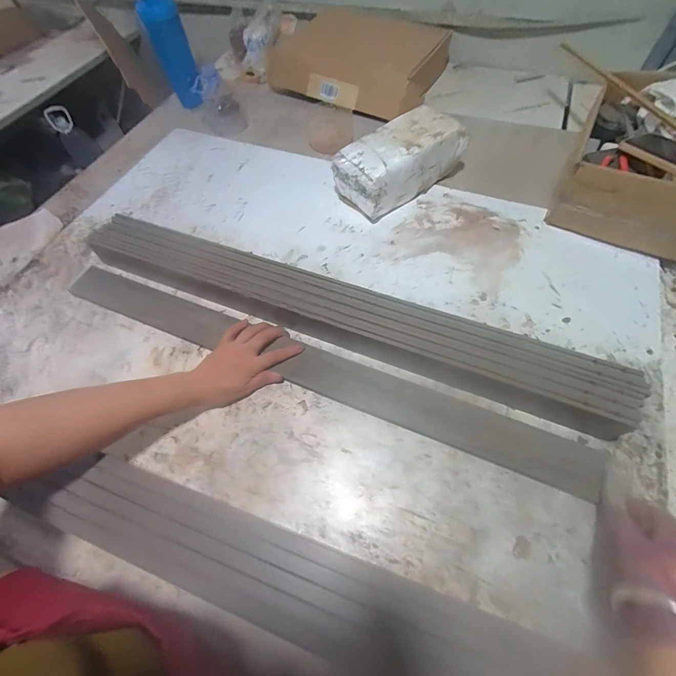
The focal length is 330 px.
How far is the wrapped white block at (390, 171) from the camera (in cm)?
63.8
